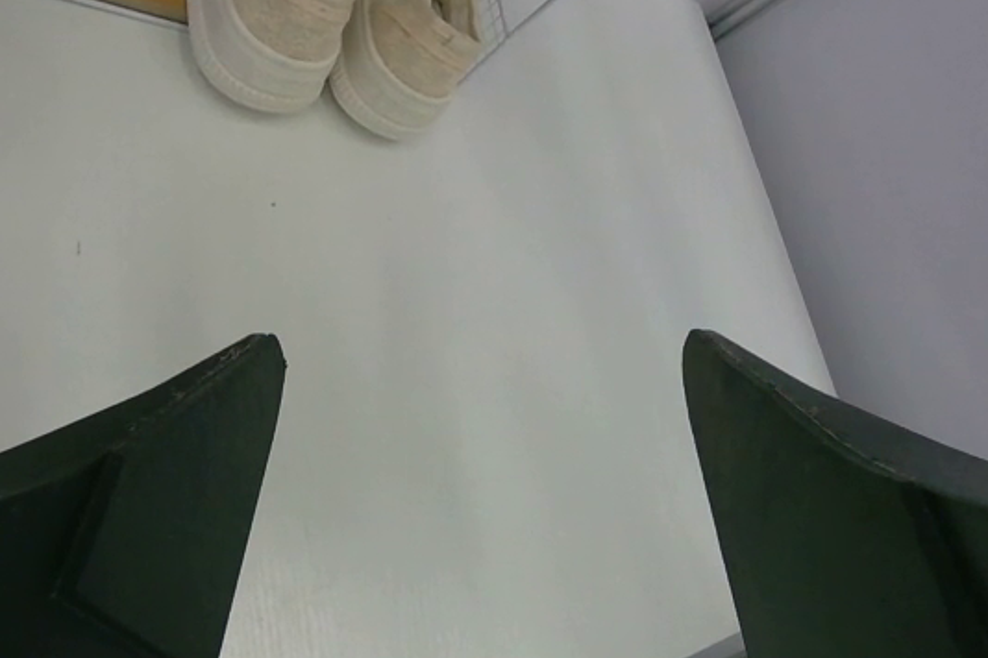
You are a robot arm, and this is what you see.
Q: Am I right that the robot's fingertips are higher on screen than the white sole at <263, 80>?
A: no
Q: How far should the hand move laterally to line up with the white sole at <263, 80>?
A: left by 12.2 cm
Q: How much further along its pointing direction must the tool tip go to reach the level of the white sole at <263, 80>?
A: 25.3 cm
